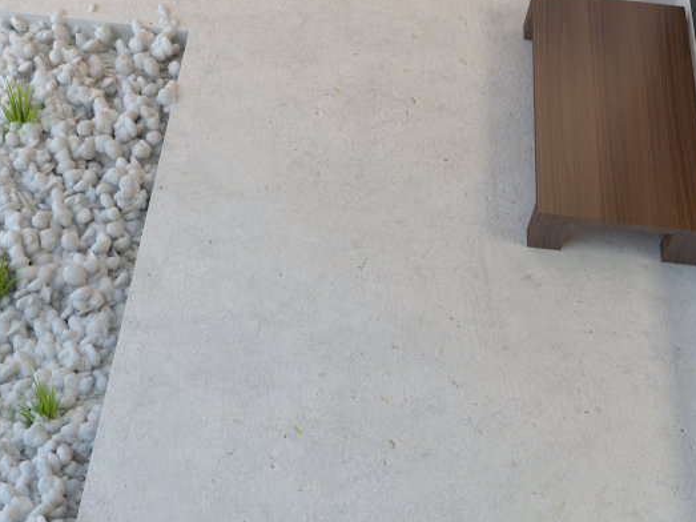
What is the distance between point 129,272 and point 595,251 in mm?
954

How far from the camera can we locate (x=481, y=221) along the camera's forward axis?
249 centimetres

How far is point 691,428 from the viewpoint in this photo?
220 cm

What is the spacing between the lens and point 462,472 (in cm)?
209

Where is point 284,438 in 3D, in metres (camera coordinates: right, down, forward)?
(-0.11, 0.32, 2.10)

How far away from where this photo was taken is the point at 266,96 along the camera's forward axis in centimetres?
268

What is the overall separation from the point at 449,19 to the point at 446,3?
0.06m

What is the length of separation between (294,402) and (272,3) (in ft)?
3.77

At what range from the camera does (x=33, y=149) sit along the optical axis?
8.16ft

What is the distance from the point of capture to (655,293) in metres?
2.41

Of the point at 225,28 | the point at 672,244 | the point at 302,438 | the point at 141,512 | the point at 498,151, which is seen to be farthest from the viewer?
the point at 225,28

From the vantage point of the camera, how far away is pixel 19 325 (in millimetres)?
2233

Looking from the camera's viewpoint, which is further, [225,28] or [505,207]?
[225,28]

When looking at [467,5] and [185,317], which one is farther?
[467,5]

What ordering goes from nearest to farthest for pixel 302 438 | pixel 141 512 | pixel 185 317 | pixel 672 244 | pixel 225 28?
pixel 141 512 → pixel 302 438 → pixel 185 317 → pixel 672 244 → pixel 225 28

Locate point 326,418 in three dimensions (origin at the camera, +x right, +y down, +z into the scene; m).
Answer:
(-0.04, 0.29, 2.13)

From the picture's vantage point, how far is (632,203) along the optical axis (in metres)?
2.42

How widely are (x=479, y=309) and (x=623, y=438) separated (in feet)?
1.23

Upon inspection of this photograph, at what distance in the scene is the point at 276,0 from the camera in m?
2.90

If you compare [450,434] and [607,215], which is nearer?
[450,434]

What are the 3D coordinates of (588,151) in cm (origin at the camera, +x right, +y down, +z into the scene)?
(49, -22, 251)

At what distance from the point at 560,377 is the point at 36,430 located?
0.98 m

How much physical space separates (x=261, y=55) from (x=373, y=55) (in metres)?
0.26
